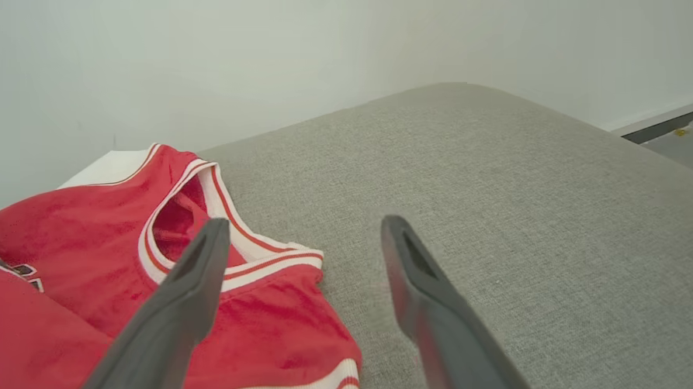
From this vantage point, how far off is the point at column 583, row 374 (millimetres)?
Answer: Around 165 mm
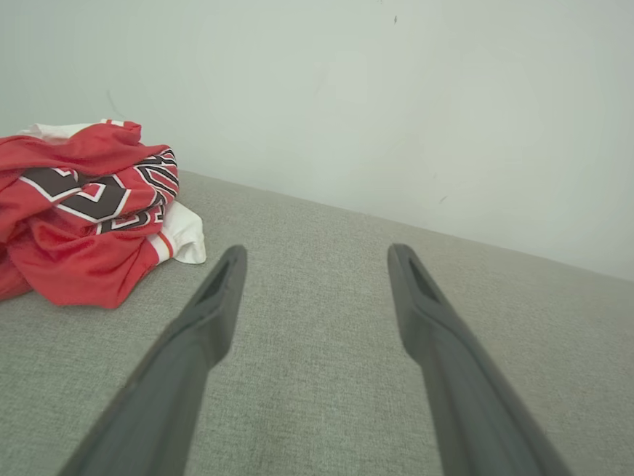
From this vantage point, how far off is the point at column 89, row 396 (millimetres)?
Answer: Around 189 mm
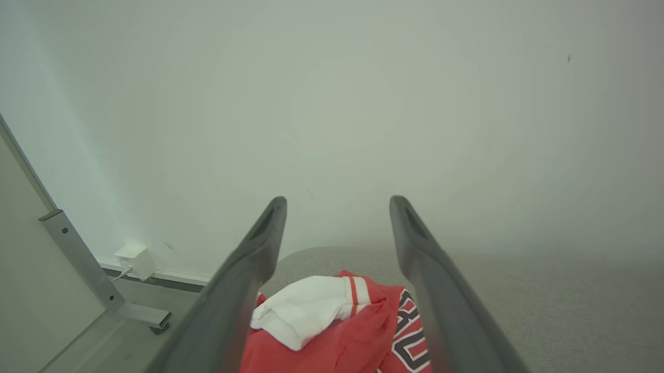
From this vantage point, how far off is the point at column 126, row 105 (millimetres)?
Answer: Around 548 mm
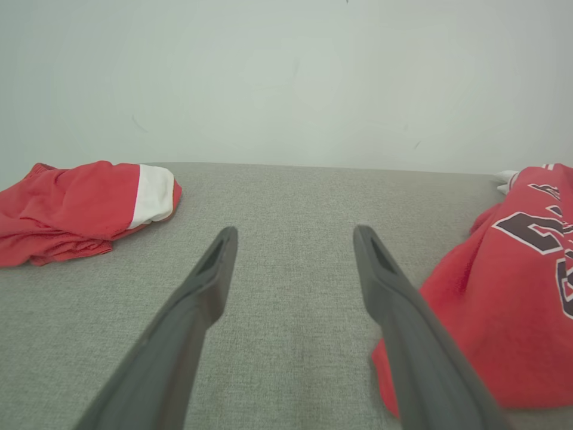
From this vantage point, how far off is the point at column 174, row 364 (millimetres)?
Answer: Around 63 mm
